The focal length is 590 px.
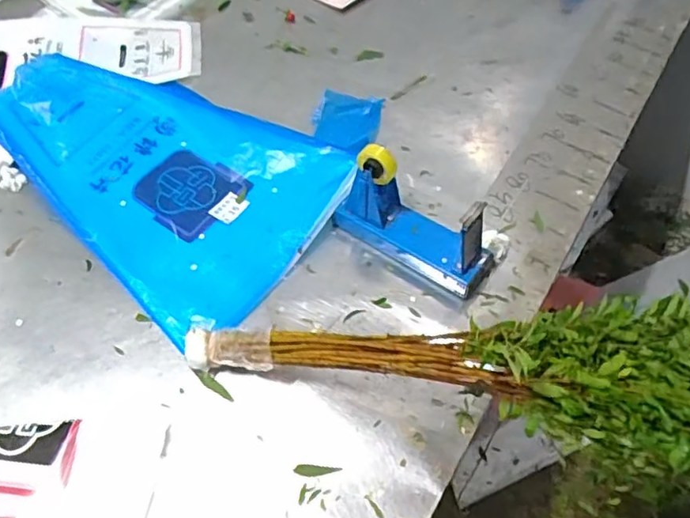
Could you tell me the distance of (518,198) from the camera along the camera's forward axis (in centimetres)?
79.0

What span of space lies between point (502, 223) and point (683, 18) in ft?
1.855

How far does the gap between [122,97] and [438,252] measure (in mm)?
535

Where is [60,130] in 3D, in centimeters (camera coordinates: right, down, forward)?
(-42.2, -19.1, 86.7)

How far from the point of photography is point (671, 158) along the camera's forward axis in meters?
1.607

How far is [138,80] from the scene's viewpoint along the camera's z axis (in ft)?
2.972

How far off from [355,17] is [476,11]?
0.691ft

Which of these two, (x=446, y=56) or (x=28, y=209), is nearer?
(x=28, y=209)

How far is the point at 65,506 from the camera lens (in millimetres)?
589

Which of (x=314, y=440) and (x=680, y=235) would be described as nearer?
(x=314, y=440)

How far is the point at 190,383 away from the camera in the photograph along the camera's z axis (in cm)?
65.8

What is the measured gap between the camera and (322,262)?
0.751 meters

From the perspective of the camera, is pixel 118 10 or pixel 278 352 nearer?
pixel 278 352

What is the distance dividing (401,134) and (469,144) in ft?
0.321

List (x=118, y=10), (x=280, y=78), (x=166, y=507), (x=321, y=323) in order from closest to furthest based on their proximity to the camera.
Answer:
(x=166, y=507)
(x=321, y=323)
(x=280, y=78)
(x=118, y=10)

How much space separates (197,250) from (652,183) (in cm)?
139.0

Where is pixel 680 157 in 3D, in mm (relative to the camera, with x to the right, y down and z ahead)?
(903, -272, 1605)

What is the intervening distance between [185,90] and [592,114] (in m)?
0.614

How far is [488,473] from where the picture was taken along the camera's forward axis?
1332 mm

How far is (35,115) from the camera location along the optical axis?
2.890 ft

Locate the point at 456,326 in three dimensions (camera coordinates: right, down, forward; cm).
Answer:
(13.1, 7.9, 70.1)

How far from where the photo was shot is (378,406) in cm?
64.4

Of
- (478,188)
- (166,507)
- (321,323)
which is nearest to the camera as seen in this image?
(166,507)
